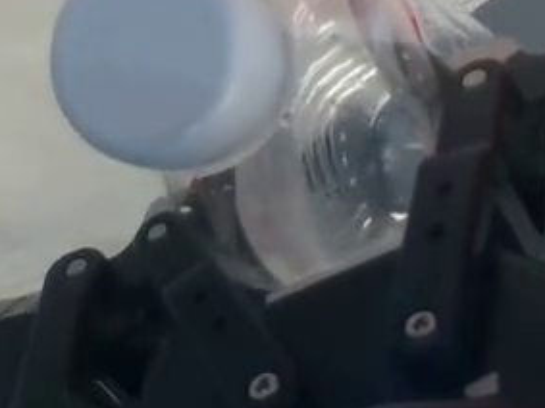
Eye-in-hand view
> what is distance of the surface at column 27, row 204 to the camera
Approximately 77.5 cm.
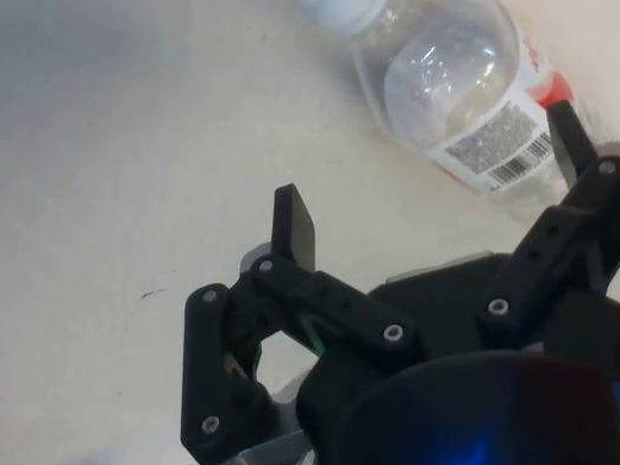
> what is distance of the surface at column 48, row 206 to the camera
Approximately 36.4 cm.
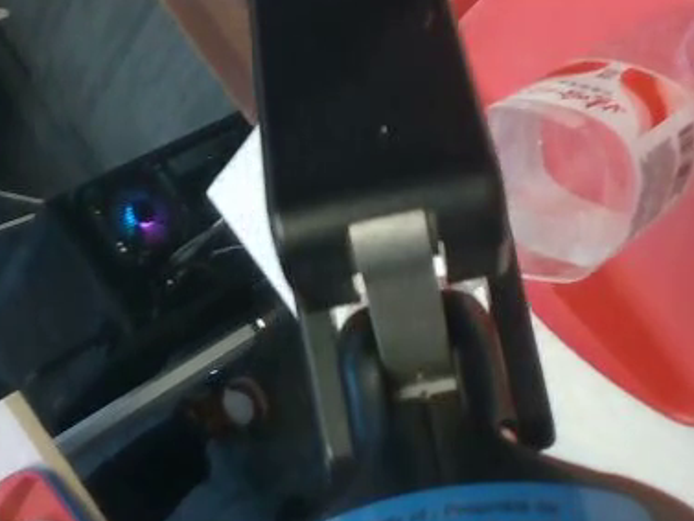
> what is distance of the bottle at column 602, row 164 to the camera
Approximately 39.5 cm.
